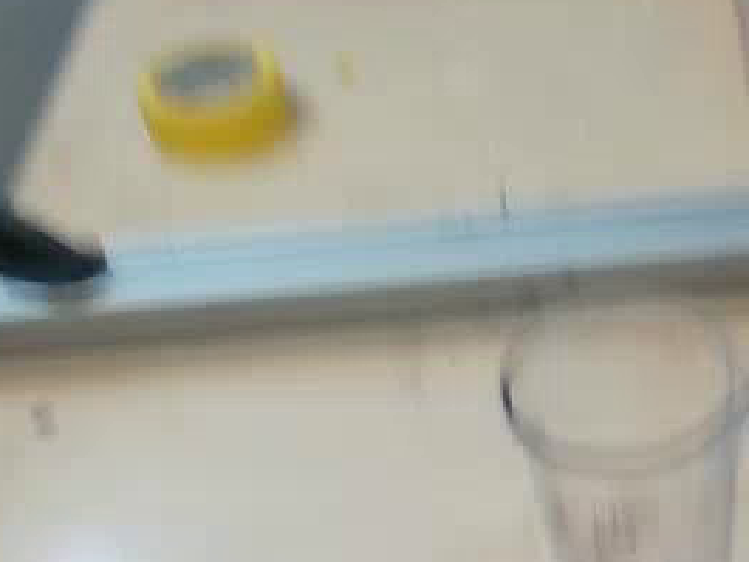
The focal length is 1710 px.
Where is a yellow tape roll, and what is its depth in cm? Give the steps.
Pixel: (210, 100)
Edges: (141, 113), (283, 89)
Size in the image = √((283 - 141)² + (113 - 89)²) = 144 px
Actual size ≈ 5.3 cm
Distance from the camera = focal length × actual size / size in the image = 1710 × 5.3 / 144 = 62.9 cm
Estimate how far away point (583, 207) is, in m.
0.55
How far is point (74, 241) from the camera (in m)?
0.55
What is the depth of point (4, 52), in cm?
115.1
